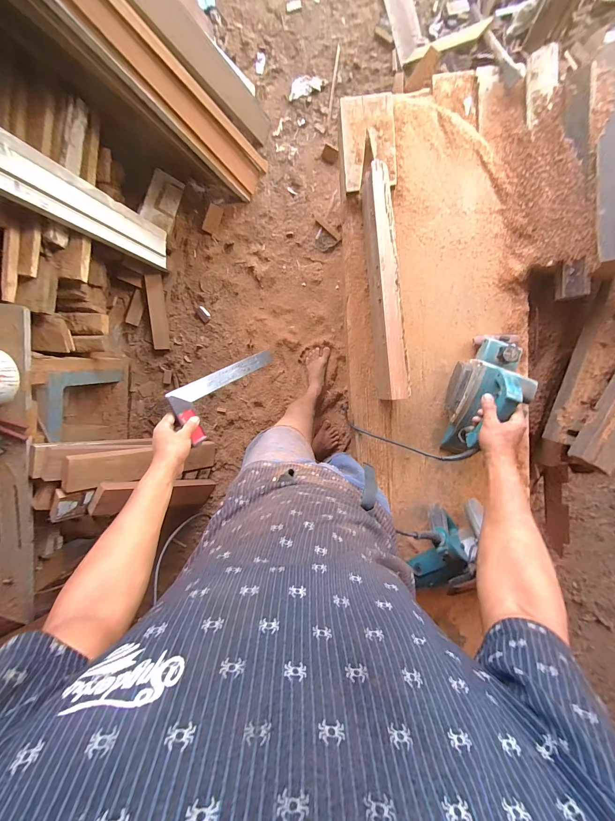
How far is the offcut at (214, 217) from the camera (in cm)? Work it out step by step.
Endpoints: (218, 204), (207, 234)
True span ≈ 13.9 cm
Span in the image = √((218 - 207)² + (234 - 204)²) = 32 px
Focal length ≈ 300 px
Depth = focal length × true span / span in the image = 300 × 13.9 / 32 = 130.3 cm
